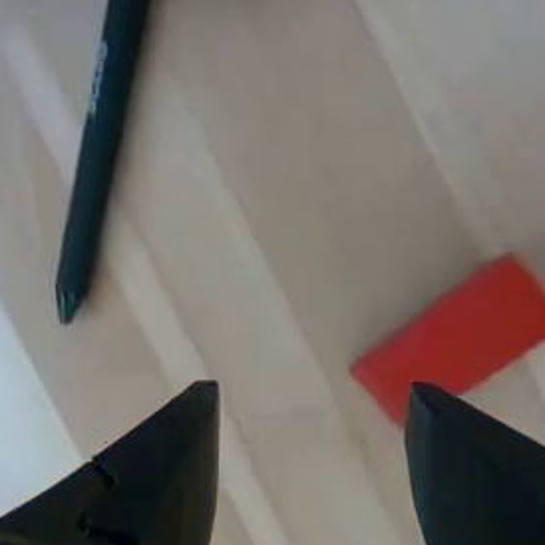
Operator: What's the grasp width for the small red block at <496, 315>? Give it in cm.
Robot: I'd estimate 2.0 cm.
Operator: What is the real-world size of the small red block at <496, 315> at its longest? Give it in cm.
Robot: Somewhere around 4.6 cm.
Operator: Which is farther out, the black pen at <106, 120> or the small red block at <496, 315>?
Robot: That would be the black pen.
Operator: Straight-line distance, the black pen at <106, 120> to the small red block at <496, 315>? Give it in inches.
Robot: approx 4.3 in
